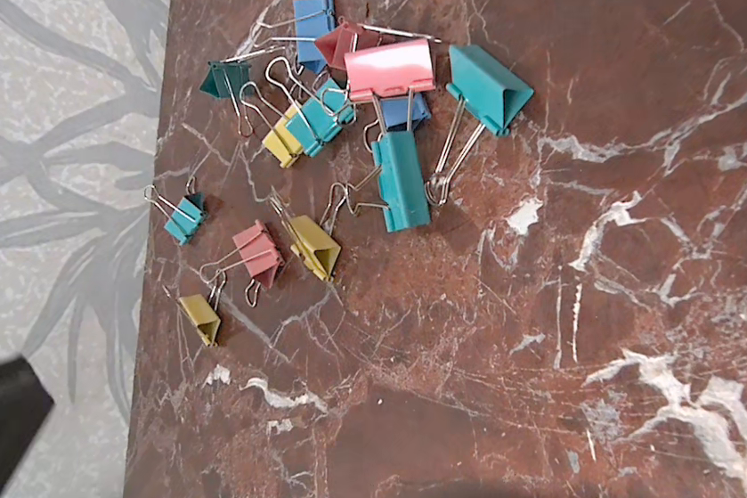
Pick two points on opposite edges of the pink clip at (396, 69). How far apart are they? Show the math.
Actual size ~ 5.0 cm
Edge pixels: (348, 78), (431, 63)
Apparent size = sqrt((431 - 348)**2 + (78 - 63)**2) = 84 px
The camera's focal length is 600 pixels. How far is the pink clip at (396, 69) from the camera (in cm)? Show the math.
Depth = focal length * actual size / apparent size = 600 * 5.0 / 84 = 35.7 cm
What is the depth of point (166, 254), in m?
0.645
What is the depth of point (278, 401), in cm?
44.6
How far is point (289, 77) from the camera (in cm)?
49.1
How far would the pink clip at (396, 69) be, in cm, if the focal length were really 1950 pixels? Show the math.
Depth = focal length * actual size / apparent size = 1950 * 5.0 / 84 = 116.1 cm
